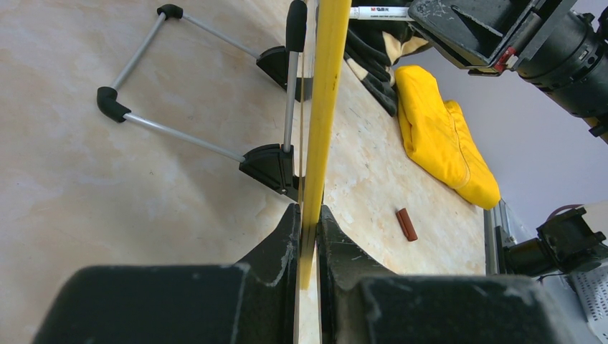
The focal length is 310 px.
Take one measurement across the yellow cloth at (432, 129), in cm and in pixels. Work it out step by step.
True size ≈ 29.5 cm
Endpoints: (402, 67), (467, 200)
Size in pixels = √((467 - 402)² + (200 - 67)²) = 148 px
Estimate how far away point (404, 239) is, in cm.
37.0
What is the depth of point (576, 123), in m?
0.711
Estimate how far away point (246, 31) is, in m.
0.372
